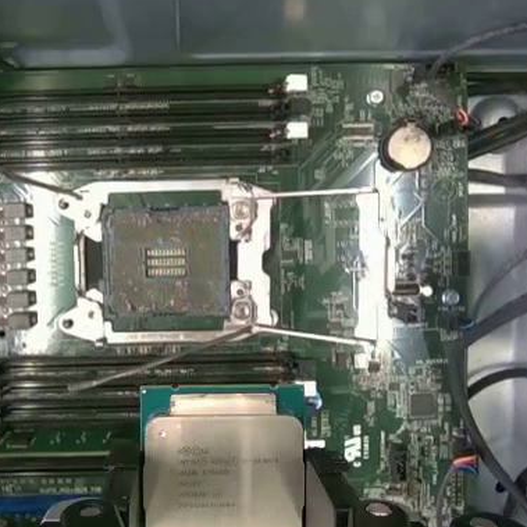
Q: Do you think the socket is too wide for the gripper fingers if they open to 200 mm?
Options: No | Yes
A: No
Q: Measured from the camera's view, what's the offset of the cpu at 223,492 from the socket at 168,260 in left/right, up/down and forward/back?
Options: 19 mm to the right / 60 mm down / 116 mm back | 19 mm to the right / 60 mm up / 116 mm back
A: 19 mm to the right / 60 mm down / 116 mm back
